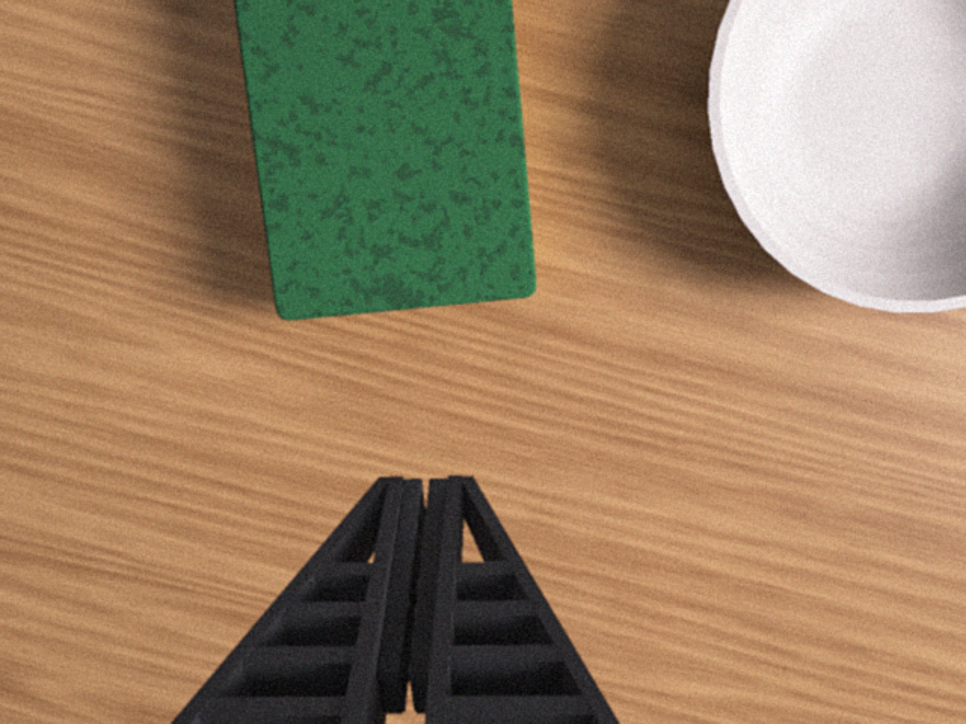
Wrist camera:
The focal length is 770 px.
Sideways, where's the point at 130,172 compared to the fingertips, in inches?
Left by 4.1 inches.

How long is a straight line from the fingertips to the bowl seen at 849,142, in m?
0.192 metres.

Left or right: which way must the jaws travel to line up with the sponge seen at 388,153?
Left.

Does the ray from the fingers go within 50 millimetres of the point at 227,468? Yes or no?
No.

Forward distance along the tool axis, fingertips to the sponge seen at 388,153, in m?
0.130 metres.

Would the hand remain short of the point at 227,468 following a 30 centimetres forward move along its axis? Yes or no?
No.

